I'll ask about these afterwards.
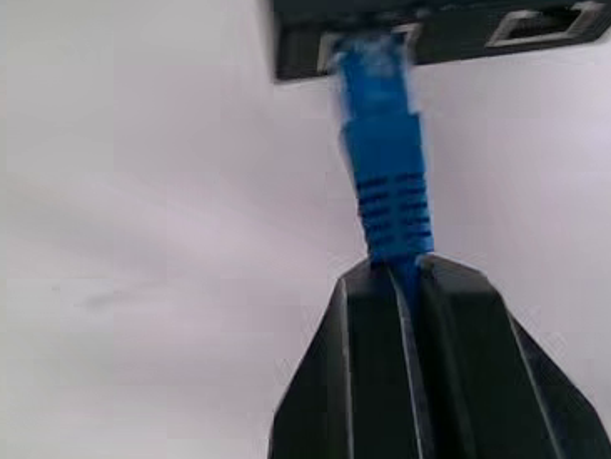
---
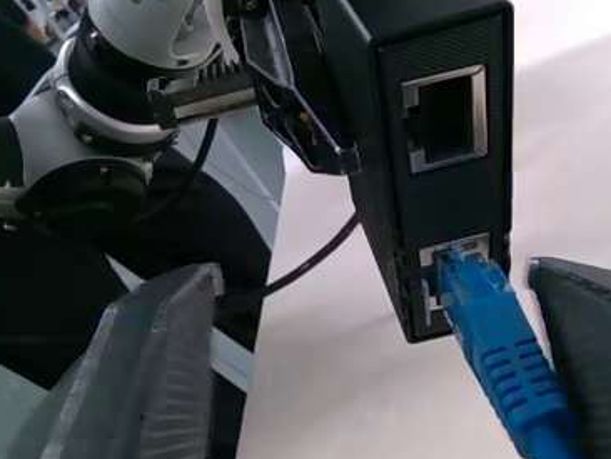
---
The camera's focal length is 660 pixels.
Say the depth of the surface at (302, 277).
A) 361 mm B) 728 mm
A)
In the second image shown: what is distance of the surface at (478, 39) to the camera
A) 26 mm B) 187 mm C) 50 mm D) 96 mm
D)
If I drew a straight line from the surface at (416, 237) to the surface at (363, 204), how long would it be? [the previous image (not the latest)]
9 mm
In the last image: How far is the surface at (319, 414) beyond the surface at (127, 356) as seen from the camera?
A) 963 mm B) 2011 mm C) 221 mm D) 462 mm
C)
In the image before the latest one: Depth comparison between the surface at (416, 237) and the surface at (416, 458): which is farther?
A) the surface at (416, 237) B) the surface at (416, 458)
A)
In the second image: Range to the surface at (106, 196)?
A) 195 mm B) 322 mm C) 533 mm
B)
